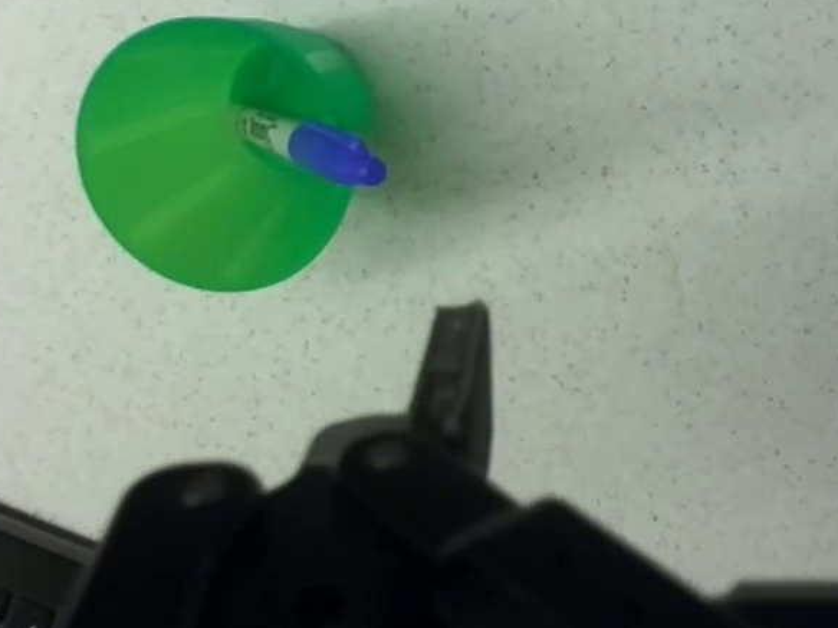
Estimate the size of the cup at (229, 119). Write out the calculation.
Real span ≈ 7.8 cm
Edges: (229, 19), (229, 292)
Span in the image = 292 - 19 = 273 px
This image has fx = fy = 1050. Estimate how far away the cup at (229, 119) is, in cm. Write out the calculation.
Depth = focal length · real span / span in the image = 1050 · 7.8 / 273 = 30.0 cm
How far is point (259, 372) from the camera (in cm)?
40.7
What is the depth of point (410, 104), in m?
0.369
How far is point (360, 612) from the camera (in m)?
0.116
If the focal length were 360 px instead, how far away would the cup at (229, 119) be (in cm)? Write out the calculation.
Depth = focal length · real span / span in the image = 360 · 7.8 / 273 = 10.3 cm
